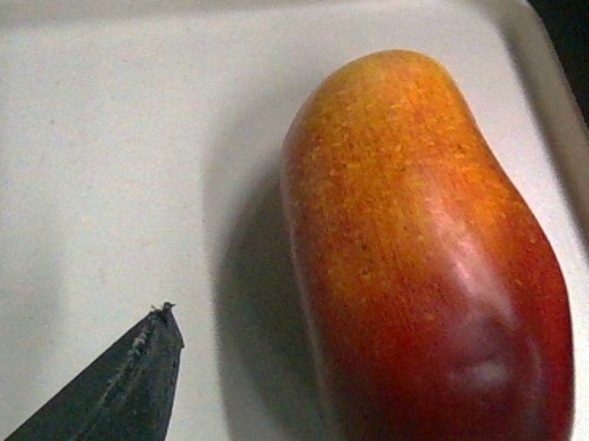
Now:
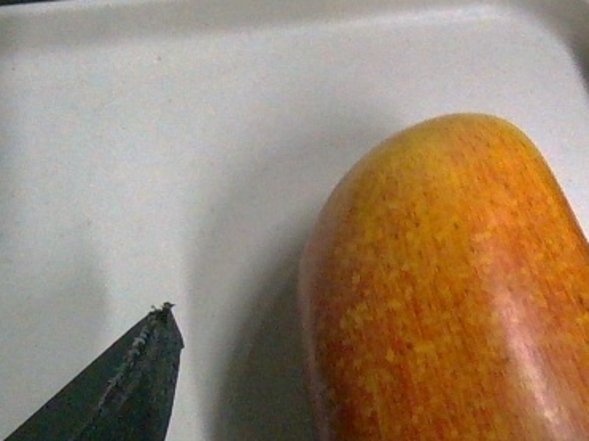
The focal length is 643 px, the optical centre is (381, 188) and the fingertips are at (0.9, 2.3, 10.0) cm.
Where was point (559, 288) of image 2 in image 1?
[444, 138]
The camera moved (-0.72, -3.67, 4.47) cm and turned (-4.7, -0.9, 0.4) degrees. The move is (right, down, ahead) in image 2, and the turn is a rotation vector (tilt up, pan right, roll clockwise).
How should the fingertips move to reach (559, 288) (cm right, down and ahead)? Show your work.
In image 1: (444, 138)
Lens distortion: small
Without the rotation = (444, 138) rotated by (4.7, 0.9, -0.4) degrees = (454, 84)
Parallax in y = 84 - 288 = -204 px
Pixels from centre = 84 - 188 = -104 px
Depth = (focal length * move down - pixels from centre * move ahead) / parallax = (643 * (-3.67) - (-104) * 4.47) / (-204) = (-2359.81 - (-464.88)) / (-204) = -1894.93 / (-204) = 9.3 cm
Right of the camera = (x - centre x) * depth / focal length = (559 - 381) * 9.3 / 643 = 2.6 cm
Down from the camera = (y - centre y) * depth / focal length = (288 - 188) * 9.3 / 643 = 1.4 cm
Offset = (right, down, depth) - fingertips = (2.6, 1.4, 9.3) - (0.9, 2.3, 10.0) = (1.7, -0.9, -0.7) cm
Between the fingers? yes
